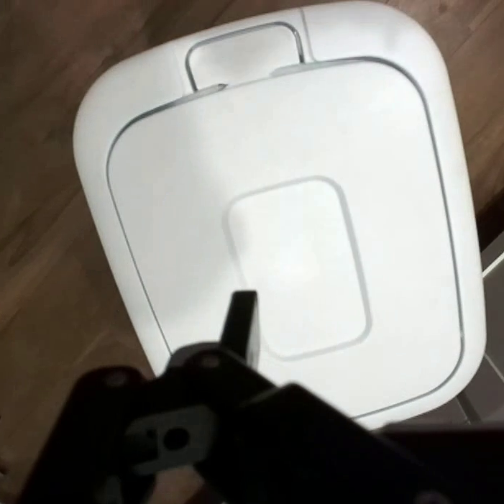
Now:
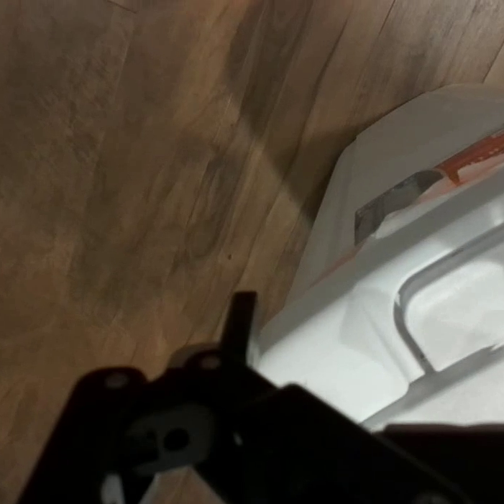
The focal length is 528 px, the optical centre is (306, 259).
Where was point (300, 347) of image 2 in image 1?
[135, 63]
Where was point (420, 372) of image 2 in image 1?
[190, 90]
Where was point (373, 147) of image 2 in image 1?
hidden
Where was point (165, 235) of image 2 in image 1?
[49, 106]
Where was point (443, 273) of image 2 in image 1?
[211, 42]
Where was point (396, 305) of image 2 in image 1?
[186, 54]
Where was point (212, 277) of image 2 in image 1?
hidden
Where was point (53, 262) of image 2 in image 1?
out of view
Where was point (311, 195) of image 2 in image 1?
hidden
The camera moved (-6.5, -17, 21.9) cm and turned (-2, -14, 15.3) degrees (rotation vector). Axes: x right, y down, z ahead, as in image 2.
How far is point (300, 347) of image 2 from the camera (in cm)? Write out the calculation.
Same point in image 1: (135, 63)
Lens distortion: small
Corrected for the turn = (135, 63) rotated by (2, 14, -15.3) degrees = (222, 87)
Disparity in y = 87 - 347 = -260 px
Pixels from centre = 87 - 259 = -172 px
Depth = (focal length × move down - pixels from centre × move ahead) / disparity = (528 × (-17) - (-172) × 21.9) / (-260) = (-8976 - (-3766.8)) / (-260) = -5209.2 / (-260) = 20.0 cm
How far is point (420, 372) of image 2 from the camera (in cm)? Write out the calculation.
Same point in image 1: (190, 90)
Lens distortion: small
Corrected for the turn = (190, 90) rotated by (2, 14, -15.3) degrees = (277, 95)
Disparity in y = 95 - 372 = -277 px
Pixels from centre = 95 - 259 = -164 px
Depth = (focal length × move down - pixels from centre × move ahead) / disparity = (528 × (-17) - (-164) × 21.9) / (-277) = (-8976 - (-3591.6)) / (-277) = -5384.4 / (-277) = 19.4 cm
